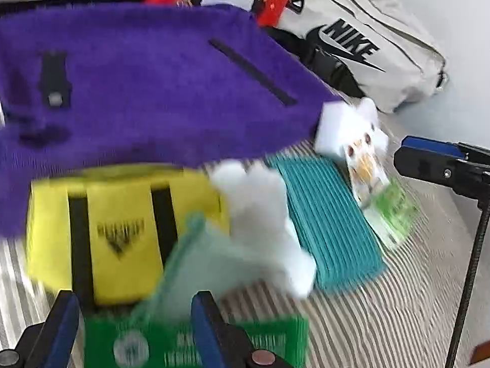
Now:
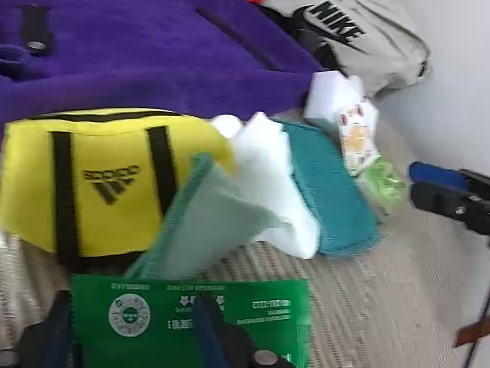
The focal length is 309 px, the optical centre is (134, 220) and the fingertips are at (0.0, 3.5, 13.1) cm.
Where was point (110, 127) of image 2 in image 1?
[119, 188]
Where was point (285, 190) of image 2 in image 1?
[281, 237]
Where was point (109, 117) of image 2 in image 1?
[119, 179]
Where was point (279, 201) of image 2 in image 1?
[274, 249]
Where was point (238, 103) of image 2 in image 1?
[247, 145]
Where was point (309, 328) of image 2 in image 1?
[305, 361]
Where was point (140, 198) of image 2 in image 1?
[145, 248]
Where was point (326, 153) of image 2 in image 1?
[332, 188]
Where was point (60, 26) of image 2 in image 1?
[78, 76]
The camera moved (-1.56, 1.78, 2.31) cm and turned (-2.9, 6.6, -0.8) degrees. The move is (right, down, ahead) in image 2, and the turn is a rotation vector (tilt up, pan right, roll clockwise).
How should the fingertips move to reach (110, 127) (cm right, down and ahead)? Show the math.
Same point in image 1: (119, 188)
Lens distortion: small
With the camera's turn undone = (119, 188) rotated by (2.9, -6.6, 0.8) degrees = (83, 171)
Parallax in y = 171 - 127 = 44 px
Pixels from centre = 171 - 220 = -49 px
Depth = (focal length * move down - pixels from centre * move ahead) / parallax = (309 * 1.78 - (-49) * 2.31) / 44 = (550.02 - (-113.19)) / 44 = 663.21 / 44 = 15.1 cm
Right of the camera: about -1.2 cm
Down from the camera: about -4.7 cm
From the fingertips = (right, down, depth) - fingertips = (-1.2, -4.7, 15.1) - (0.0, 3.5, 13.1) = (-1.2, -8.2, 2.0) cm
Between the fingers? no
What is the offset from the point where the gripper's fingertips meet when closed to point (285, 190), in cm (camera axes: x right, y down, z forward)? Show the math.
Same point in image 1: (281, 237)
Lens distortion: noticeable, but triangulation still works here
With the camera's turn undone = (281, 237) rotated by (2.9, -6.6, 0.8) degrees = (239, 223)
Parallax in x = 239 - 285 = -46 px
Pixels from centre = 239 - 134 = 105 px
Depth = (focal length * move right - pixels from centre * move ahead) / parallax = (309 * (-1.56) - 105 * 2.31) / (-46) = (-482.04 - 242.55) / (-46) = -724.59 / (-46) = 15.8 cm
Right of the camera: about 8.5 cm
Down from the camera: about -1.7 cm
From the fingertips = (right, down, depth) - fingertips = (8.5, -1.7, 15.8) - (0.0, 3.5, 13.1) = (8.5, -5.2, 2.7) cm
Between the fingers? no
